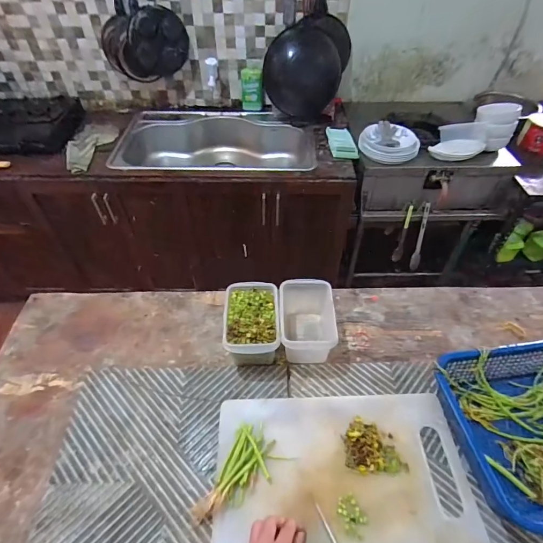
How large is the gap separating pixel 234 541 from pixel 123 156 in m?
1.517

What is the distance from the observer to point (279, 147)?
1.670 m

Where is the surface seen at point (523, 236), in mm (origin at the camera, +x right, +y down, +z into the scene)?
(1074, -147, 1512)

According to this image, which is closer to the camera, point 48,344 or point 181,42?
point 48,344

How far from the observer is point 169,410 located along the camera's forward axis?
0.650 m

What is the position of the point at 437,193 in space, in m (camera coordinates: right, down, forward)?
(0.640, -0.301, 1.370)

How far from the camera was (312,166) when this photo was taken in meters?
1.365

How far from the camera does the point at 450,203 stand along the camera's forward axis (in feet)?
4.500

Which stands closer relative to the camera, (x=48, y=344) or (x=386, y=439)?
(x=386, y=439)

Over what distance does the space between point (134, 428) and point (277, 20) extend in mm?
1554

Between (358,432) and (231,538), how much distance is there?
0.823 ft

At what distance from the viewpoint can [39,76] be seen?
1.641 meters

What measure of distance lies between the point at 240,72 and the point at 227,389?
4.643 ft

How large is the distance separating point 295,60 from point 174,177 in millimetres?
697

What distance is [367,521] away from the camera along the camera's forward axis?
0.528 metres

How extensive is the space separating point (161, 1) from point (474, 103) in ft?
4.597

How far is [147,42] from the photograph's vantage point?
58.23 inches

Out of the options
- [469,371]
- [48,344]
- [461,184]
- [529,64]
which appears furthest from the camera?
[529,64]

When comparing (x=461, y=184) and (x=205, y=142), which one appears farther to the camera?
(x=205, y=142)

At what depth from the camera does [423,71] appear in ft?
5.093

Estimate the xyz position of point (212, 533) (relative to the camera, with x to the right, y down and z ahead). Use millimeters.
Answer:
(-87, 385, 522)

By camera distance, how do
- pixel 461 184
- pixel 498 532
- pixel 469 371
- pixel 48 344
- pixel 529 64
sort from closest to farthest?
pixel 498 532
pixel 469 371
pixel 48 344
pixel 461 184
pixel 529 64

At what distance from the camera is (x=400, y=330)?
30.23 inches
